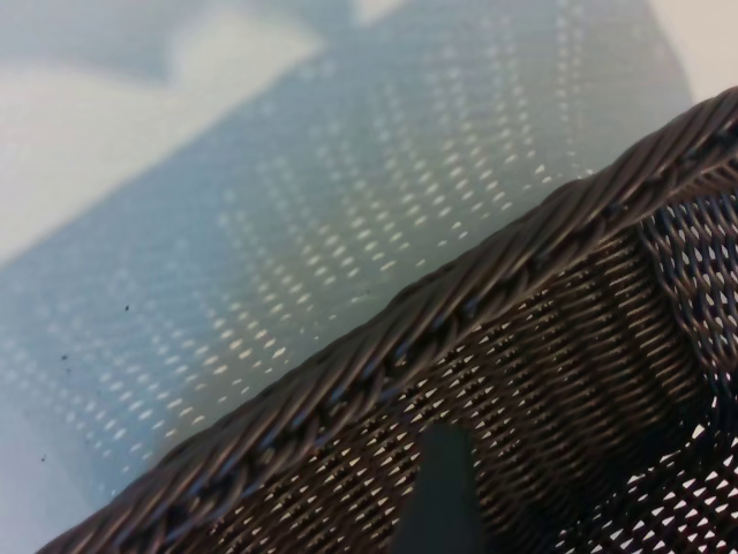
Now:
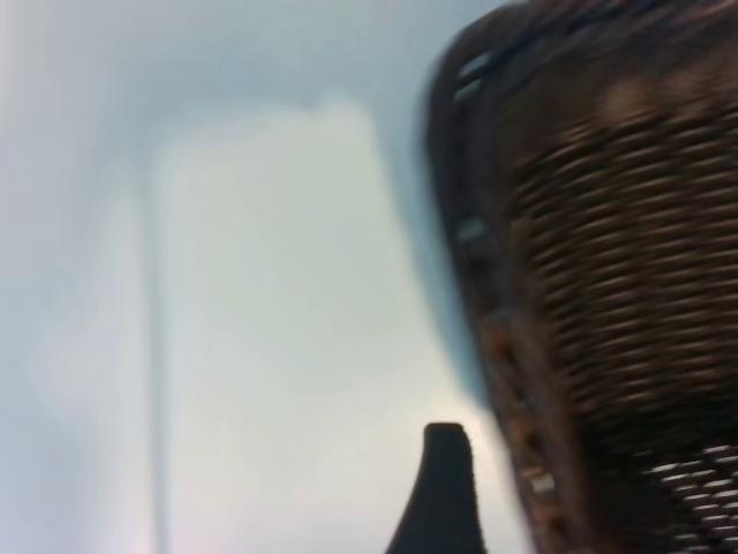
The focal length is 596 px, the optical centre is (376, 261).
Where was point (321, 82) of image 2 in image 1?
out of view
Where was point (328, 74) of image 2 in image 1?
out of view
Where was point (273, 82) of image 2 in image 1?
out of view
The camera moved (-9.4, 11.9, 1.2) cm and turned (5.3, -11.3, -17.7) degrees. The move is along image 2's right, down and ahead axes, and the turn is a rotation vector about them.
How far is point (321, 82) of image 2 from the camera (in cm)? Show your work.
Match in image 1: out of view, so can't triangulate
Estimated depth ≈ 17.2 cm
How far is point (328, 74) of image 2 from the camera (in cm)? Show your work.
Match in image 1: out of view, so can't triangulate
Estimated depth ≈ 17.2 cm
